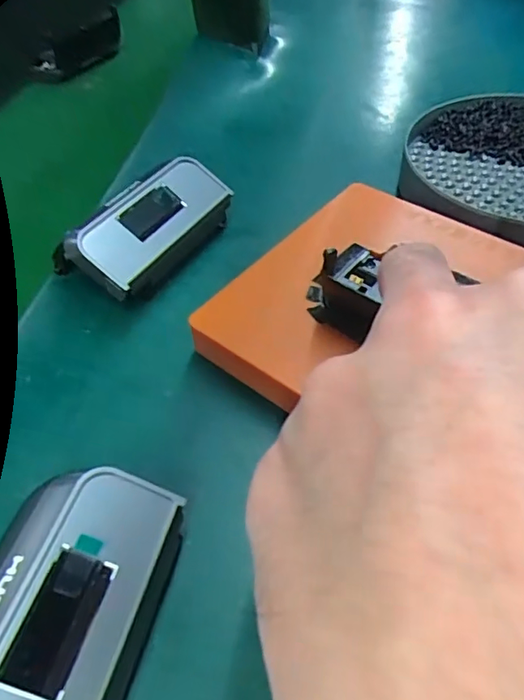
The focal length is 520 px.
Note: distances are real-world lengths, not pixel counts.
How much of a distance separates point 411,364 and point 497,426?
0.018 metres

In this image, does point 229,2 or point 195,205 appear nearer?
point 195,205

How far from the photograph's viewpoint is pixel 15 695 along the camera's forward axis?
4.36 inches

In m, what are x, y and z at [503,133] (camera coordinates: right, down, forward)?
(0.123, -0.110, 0.268)

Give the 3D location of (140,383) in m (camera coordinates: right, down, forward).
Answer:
(-0.045, 0.012, 0.194)

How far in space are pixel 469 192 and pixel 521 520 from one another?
21.4 cm

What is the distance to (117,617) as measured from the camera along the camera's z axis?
127 mm

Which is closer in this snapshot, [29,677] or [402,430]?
[402,430]

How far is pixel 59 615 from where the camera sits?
12.2cm

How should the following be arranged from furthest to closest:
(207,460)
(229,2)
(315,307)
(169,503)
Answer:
(229,2) > (315,307) > (207,460) > (169,503)

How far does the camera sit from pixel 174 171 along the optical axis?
23.1 centimetres

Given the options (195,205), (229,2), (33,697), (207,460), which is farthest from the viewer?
(229,2)

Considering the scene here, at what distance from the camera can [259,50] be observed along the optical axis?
0.374 meters

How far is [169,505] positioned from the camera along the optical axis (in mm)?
143

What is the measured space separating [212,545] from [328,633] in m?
0.093

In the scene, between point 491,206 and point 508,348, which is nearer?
point 508,348

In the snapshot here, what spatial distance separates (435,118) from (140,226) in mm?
170

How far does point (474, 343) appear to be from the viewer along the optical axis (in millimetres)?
84

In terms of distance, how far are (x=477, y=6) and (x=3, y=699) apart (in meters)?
0.579

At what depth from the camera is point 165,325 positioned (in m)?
0.211

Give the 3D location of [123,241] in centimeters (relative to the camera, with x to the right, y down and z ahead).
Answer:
(-5.5, -4.3, 21.0)

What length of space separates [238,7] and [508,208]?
0.241 meters

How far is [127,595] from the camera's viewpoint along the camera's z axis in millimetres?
130
